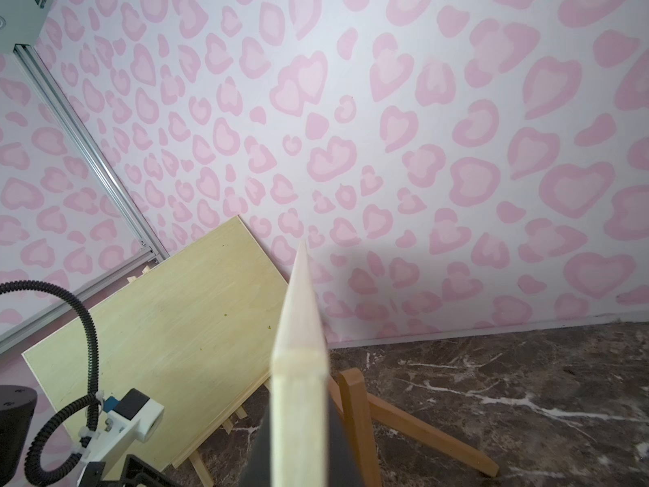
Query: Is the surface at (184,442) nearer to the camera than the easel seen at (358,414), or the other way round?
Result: The easel seen at (358,414)
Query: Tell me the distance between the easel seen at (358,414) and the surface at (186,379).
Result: 45.2 centimetres
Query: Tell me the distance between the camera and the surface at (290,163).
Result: 53.7 centimetres
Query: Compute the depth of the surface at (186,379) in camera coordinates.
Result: 48.9 centimetres
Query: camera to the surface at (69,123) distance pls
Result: 65.1 centimetres
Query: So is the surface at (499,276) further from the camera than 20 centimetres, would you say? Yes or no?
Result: Yes
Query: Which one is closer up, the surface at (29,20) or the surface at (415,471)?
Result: The surface at (415,471)
